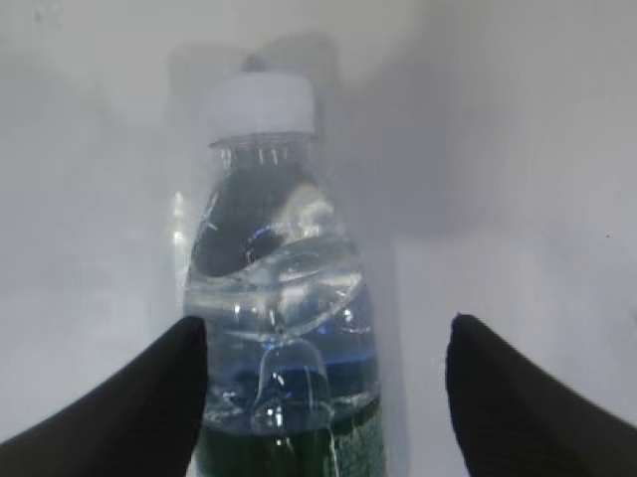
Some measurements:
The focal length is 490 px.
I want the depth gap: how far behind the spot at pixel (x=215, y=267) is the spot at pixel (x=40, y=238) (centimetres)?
3.6 cm
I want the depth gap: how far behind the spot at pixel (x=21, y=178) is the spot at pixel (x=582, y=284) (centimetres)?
2.8 cm
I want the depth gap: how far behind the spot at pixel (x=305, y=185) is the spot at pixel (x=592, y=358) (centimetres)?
5.7 cm
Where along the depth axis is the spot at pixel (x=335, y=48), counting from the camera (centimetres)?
17.7 cm
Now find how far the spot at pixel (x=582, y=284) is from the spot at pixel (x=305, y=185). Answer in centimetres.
12.7 cm
